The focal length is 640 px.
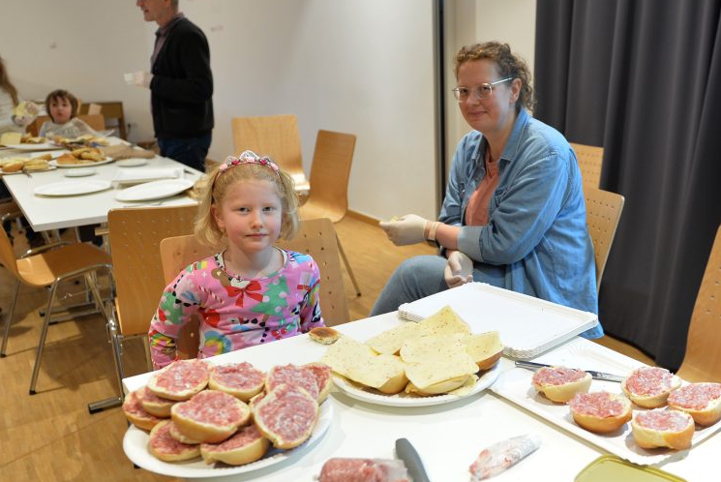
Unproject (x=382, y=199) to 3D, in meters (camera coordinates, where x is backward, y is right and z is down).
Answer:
(-4.90, 0.17, -0.31)

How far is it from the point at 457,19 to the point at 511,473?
351 centimetres

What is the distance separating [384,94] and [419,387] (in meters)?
3.83

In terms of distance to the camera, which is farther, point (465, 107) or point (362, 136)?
point (362, 136)

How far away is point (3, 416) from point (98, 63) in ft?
22.4

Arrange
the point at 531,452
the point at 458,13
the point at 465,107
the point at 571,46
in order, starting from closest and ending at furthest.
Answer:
the point at 531,452, the point at 465,107, the point at 571,46, the point at 458,13

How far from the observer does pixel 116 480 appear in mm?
2082

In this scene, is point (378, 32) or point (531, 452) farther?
point (378, 32)

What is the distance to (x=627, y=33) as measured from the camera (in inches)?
108

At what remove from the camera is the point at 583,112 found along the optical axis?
9.87 ft

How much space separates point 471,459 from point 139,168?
269 centimetres

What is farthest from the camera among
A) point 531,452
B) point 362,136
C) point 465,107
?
point 362,136

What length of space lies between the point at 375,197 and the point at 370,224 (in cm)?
24

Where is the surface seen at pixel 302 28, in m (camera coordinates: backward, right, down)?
(-5.48, -0.50, -1.82)

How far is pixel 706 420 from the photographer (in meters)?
0.91

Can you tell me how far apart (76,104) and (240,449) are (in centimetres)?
462

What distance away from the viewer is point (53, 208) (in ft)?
8.14

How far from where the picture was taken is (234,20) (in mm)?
6630

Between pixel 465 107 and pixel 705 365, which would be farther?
pixel 465 107

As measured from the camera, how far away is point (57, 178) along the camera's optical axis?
3102mm

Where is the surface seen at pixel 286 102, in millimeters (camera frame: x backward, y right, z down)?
(-6021, -692, -1305)

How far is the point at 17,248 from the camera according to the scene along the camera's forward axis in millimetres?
4835

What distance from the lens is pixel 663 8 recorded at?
2.59m
